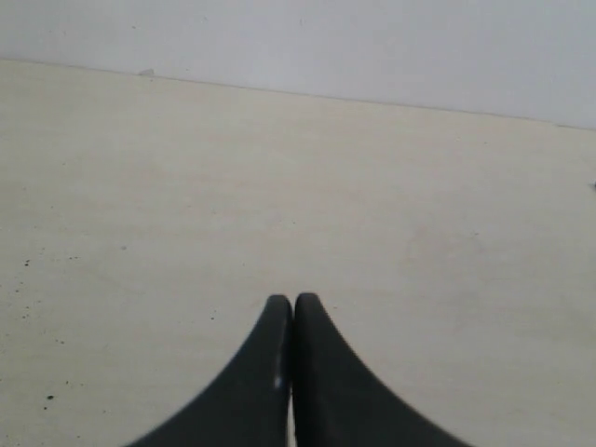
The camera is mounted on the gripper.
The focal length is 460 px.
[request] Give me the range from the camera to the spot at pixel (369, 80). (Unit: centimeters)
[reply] 63.3 cm
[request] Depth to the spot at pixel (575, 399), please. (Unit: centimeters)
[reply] 29.6 cm
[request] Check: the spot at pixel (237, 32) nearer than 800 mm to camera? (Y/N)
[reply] Y
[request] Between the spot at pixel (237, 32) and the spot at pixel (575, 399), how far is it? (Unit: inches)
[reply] 21.0 in
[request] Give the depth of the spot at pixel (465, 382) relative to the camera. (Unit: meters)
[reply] 0.297 m
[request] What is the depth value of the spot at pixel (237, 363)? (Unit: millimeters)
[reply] 83 mm
